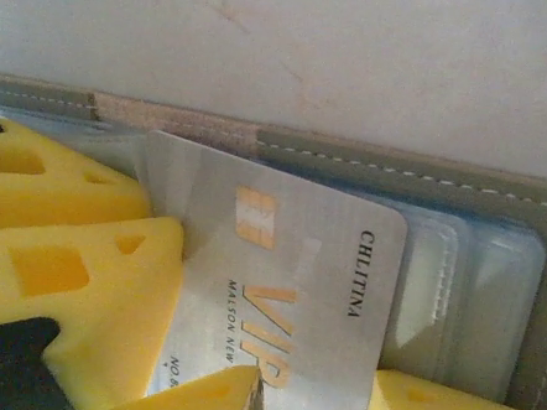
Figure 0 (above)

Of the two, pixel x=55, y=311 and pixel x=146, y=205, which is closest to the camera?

The nearer one is pixel x=55, y=311.

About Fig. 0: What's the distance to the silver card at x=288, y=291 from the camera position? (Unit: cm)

Somewhere near 9.5cm.

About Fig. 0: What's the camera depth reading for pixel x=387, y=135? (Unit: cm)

7.7cm.

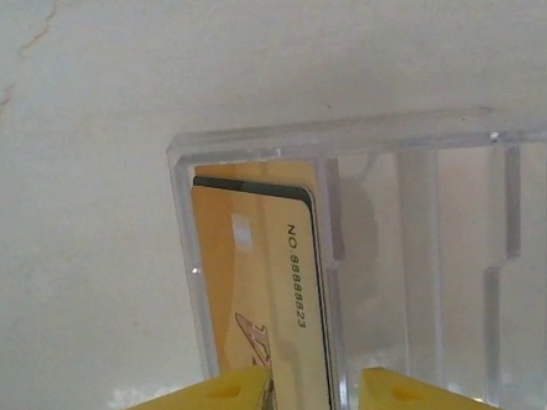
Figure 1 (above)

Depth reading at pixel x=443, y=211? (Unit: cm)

14.3cm or so.

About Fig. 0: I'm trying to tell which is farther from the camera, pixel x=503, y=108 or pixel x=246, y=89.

Farther: pixel x=246, y=89

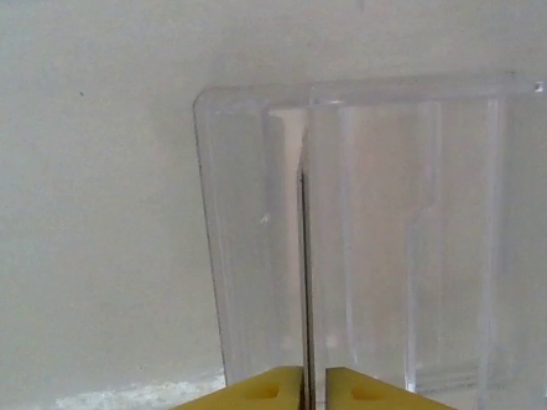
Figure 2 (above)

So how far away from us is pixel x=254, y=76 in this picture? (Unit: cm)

That's 14.0cm.

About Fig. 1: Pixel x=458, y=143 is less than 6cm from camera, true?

No

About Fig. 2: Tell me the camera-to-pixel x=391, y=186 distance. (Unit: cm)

About 14.8cm.

